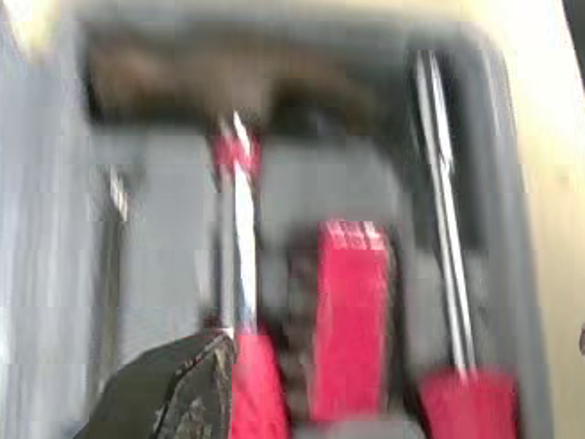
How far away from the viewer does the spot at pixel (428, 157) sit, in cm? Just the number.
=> 17.5
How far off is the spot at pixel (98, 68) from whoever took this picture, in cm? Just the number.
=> 16.8
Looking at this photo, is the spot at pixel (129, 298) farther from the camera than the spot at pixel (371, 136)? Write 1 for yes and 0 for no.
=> 0
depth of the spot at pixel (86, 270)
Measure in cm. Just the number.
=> 15.1
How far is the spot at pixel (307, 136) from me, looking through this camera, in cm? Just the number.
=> 17.0
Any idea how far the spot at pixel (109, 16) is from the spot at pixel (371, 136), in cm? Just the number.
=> 6.8
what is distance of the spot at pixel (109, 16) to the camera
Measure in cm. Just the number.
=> 17.3
